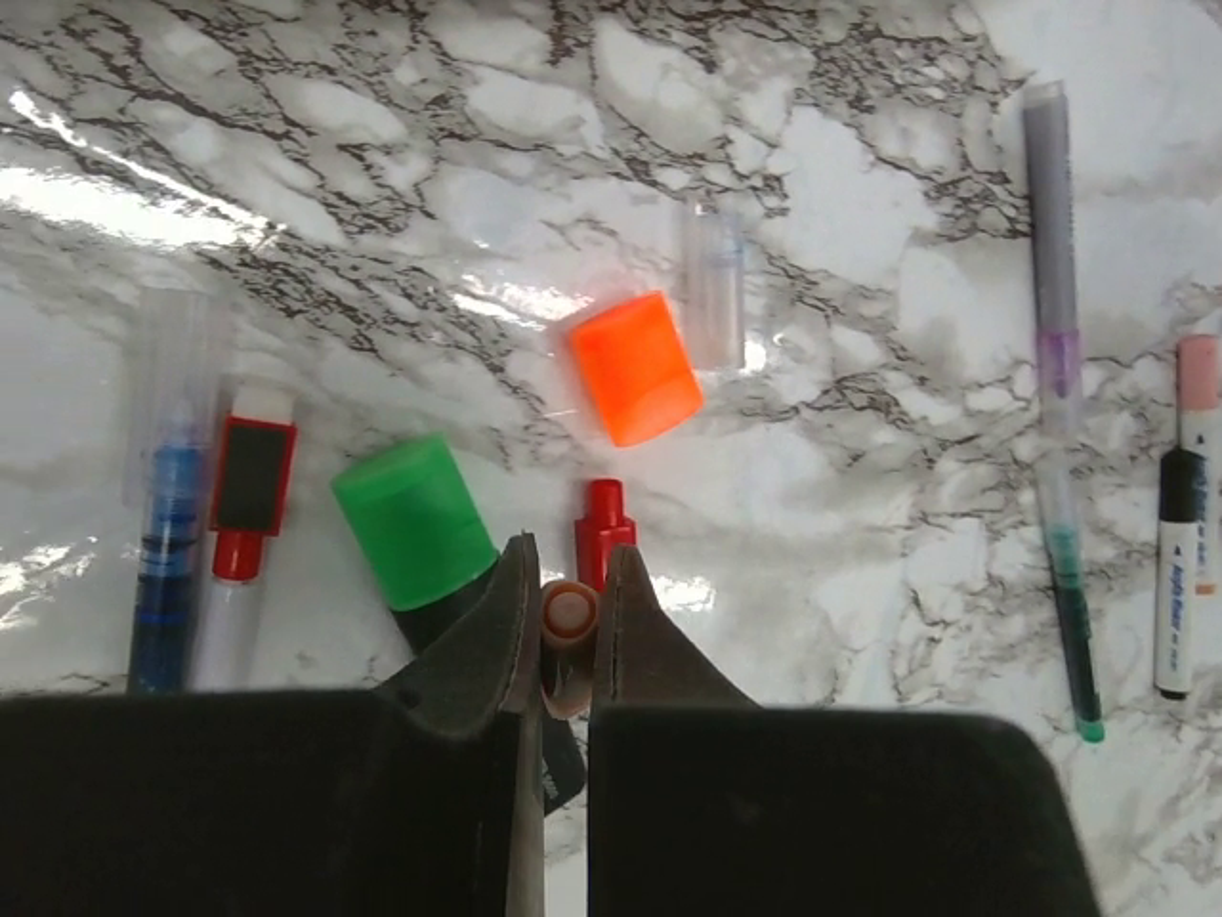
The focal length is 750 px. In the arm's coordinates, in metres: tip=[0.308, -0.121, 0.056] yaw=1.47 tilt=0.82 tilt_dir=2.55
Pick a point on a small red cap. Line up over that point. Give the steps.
Small red cap: pixel (239, 549)
Where the gripper would land: (512, 516)
Gap right in the image ≈ -0.061 m
Gap up in the image ≈ 0.002 m
Image right, in the arm's axes = (cos(yaw), sin(yaw)) = (cos(1.47), sin(1.47)) = (0.101, 0.995)
Image up, in the arm's axes = (-sin(yaw), cos(yaw)) = (-0.995, 0.101)
Move = gap right · image right + gap up · image up = -0.061 · (0.101, 0.995) + 0.002 · (-0.995, 0.101) = (-0.008, -0.060) m
Target = tip + move = (0.308, -0.121) + (-0.008, -0.060) = (0.300, -0.181) m
Length of the move = √((-0.008)² + (-0.060)²) = 0.061 m
Lined up before moving (within 0.02 m)? 0.061 ≥ 0.02, so no
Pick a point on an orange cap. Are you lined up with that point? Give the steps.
Orange cap: pixel (634, 367)
Where the gripper would land: (512, 516)
Gap right in the image ≈ 0.028 m
Gap up in the image ≈ 0.036 m
Image right, in the arm's axes = (cos(yaw), sin(yaw)) = (cos(1.47), sin(1.47)) = (0.101, 0.995)
Image up, in the arm's axes = (-sin(yaw), cos(yaw)) = (-0.995, 0.101)
Move = gap right · image right + gap up · image up = 0.028 · (0.101, 0.995) + 0.036 · (-0.995, 0.101) = (-0.033, 0.031) m
Target = tip + move = (0.308, -0.121) + (-0.033, 0.031) = (0.275, -0.090) m
Length of the move = √((-0.033)² + 0.031²) = 0.045 m
Lined up (within 0.02 m)? 0.045 ≥ 0.02, so no
